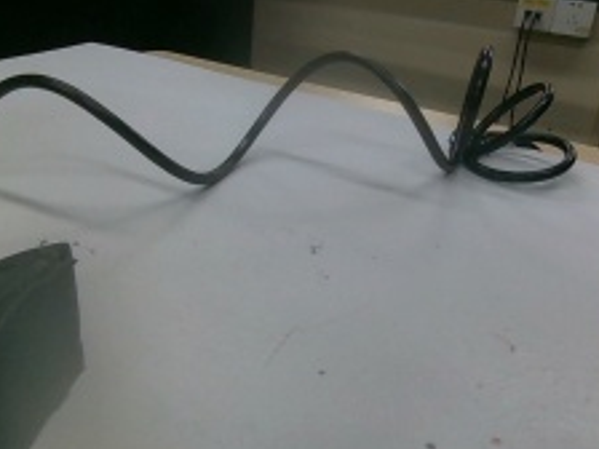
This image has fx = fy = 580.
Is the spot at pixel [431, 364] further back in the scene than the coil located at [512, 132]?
nope
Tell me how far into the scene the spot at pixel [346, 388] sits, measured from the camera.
20.4 cm
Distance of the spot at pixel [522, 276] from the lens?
27.3 cm
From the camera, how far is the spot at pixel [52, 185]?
33.8 cm
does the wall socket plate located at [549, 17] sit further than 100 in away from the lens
nope
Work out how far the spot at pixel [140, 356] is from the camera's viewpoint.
21.3 cm
